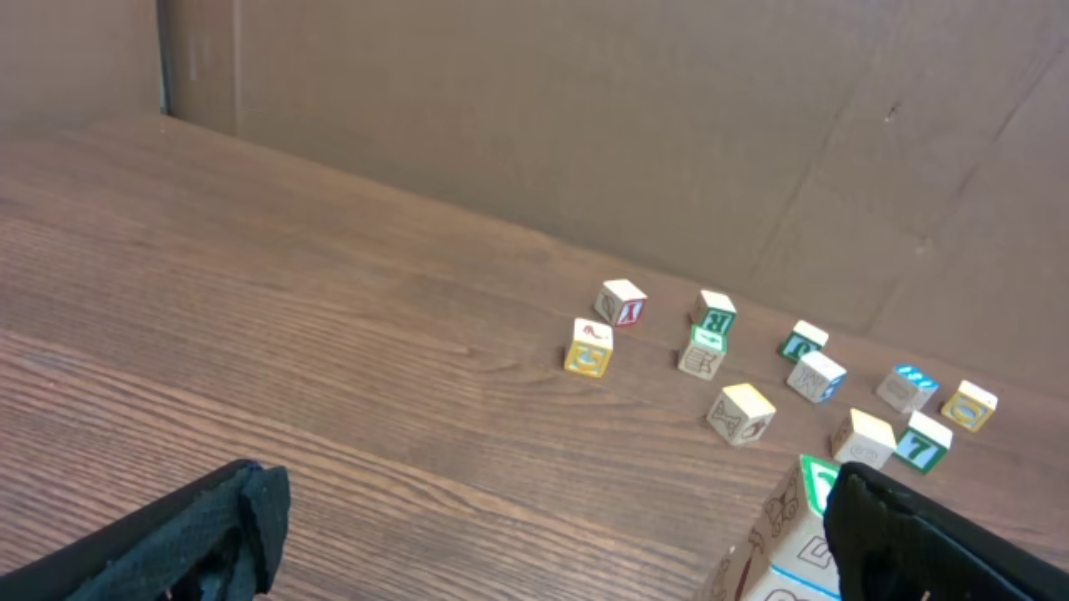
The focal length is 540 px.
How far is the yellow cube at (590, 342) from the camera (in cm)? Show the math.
True span ~ 4.0 cm
Opposite edges: (583, 374), (596, 322)
Apparent span = sqrt((596 - 583)**2 + (374 - 322)**2) = 54 px
Depth = focal length * true span / apparent span = 540 * 4.0 / 54 = 40.0 cm
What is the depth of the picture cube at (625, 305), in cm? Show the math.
True span ~ 4.0 cm
Opposite edges: (600, 293), (640, 313)
Apparent span = sqrt((640 - 600)**2 + (313 - 293)**2) = 45 px
Depth = focal length * true span / apparent span = 540 * 4.0 / 45 = 48.0 cm
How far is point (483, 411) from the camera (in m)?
0.35
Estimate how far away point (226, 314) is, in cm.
36.8
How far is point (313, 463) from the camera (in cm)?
28.4
